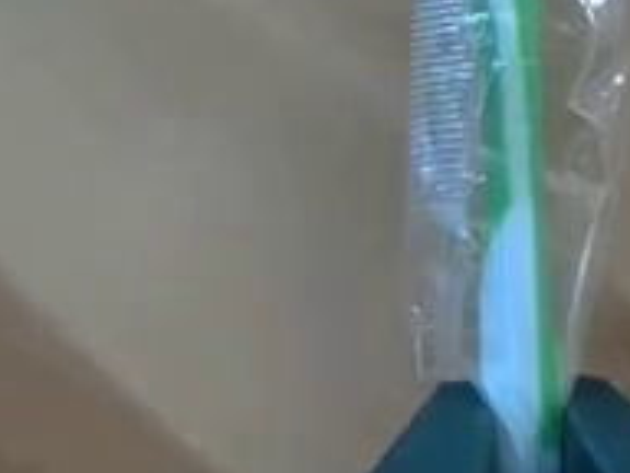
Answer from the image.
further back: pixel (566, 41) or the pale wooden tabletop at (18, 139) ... the pale wooden tabletop at (18, 139)
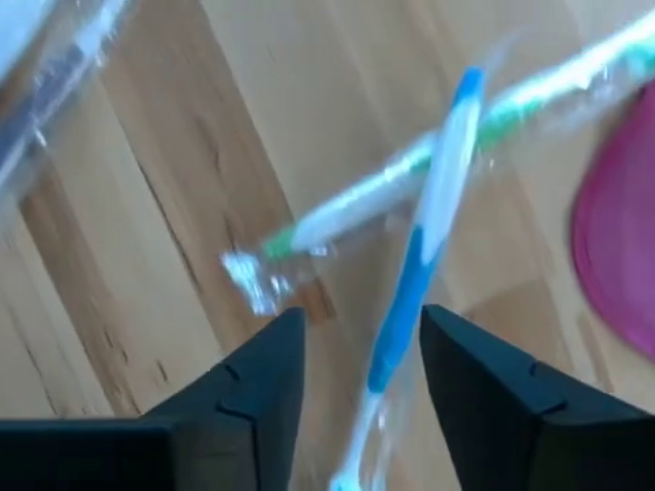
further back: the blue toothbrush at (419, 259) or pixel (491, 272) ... pixel (491, 272)
